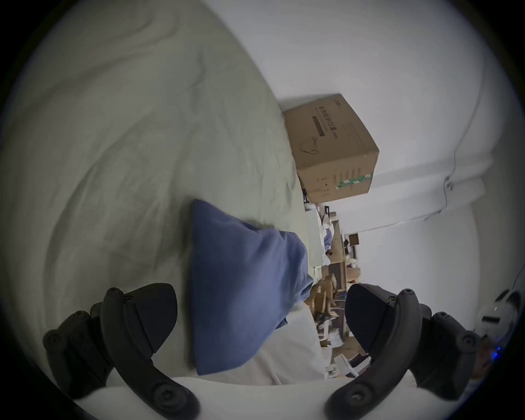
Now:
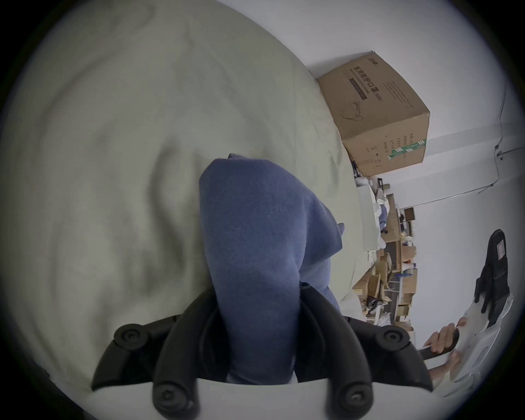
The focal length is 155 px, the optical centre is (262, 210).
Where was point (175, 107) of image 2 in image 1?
[190, 121]
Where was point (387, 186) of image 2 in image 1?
[333, 214]
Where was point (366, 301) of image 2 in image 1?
[314, 316]
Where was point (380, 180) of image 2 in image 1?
[327, 207]
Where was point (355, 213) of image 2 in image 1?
[302, 233]
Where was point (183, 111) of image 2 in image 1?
[195, 127]
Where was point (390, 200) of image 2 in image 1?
[335, 226]
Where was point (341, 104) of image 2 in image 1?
[301, 138]
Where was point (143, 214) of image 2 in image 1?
[167, 201]
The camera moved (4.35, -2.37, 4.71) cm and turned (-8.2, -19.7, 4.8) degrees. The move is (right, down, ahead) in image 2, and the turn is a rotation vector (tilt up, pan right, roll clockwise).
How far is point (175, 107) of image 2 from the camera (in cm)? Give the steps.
Match in image 1: (190, 121)
Lens distortion: too large to triangulate
Depth ≈ 11.5 cm
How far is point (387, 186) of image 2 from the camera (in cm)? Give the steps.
Match in image 1: (333, 214)
Lens distortion: too large to triangulate
Depth ≈ 206.8 cm
